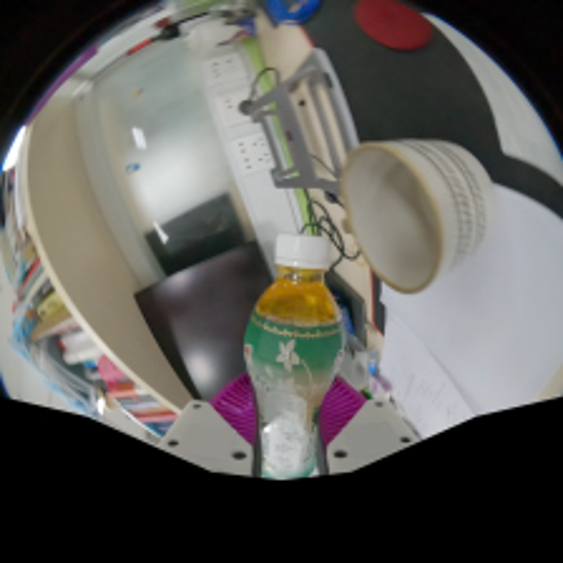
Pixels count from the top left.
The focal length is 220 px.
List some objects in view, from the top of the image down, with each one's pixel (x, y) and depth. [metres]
- black cable: [245, 106]; 0.324 m
- white ceramic cup: [418, 209]; 0.154 m
- black cable: [325, 224]; 0.450 m
- black monitor: [199, 315]; 0.465 m
- white paper sheet: [423, 390]; 0.263 m
- book: [124, 390]; 0.419 m
- book: [134, 403]; 0.449 m
- book: [159, 428]; 0.535 m

